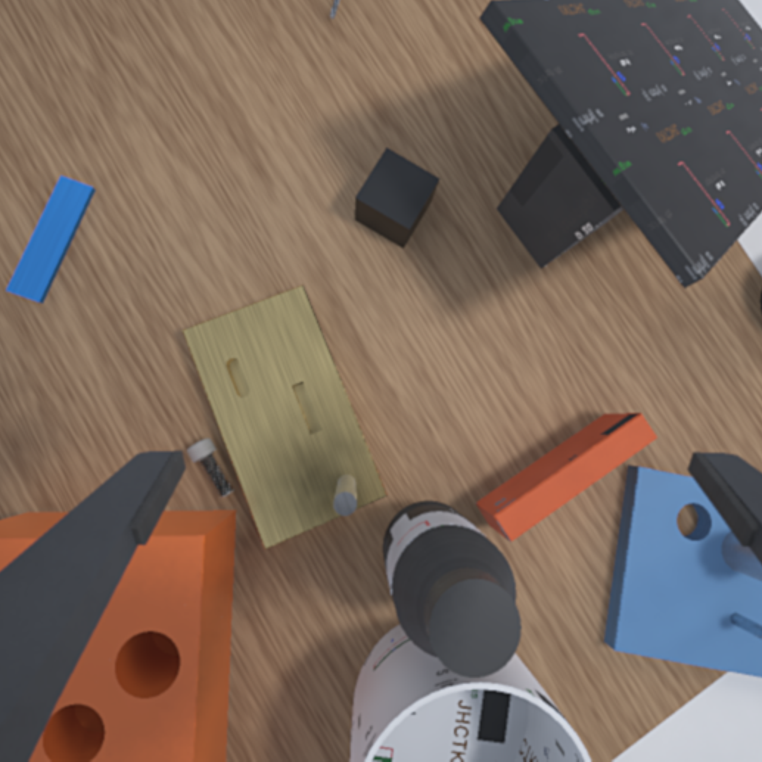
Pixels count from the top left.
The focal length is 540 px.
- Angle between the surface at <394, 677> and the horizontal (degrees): 89
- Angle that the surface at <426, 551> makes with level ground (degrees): 64
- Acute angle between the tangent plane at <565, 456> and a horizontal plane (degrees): 89
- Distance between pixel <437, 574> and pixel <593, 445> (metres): 0.11
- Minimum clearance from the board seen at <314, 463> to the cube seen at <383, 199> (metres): 0.05
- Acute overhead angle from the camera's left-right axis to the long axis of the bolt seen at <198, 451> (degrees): 58
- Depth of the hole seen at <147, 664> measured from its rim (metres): 0.04
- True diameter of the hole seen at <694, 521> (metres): 0.02
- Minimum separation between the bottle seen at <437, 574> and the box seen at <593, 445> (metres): 0.01
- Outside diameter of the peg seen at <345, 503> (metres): 0.01
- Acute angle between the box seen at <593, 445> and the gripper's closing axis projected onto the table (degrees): 33
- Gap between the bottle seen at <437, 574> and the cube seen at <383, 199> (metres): 0.14
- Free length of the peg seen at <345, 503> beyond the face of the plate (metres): 0.06
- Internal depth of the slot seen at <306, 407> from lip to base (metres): 0.01
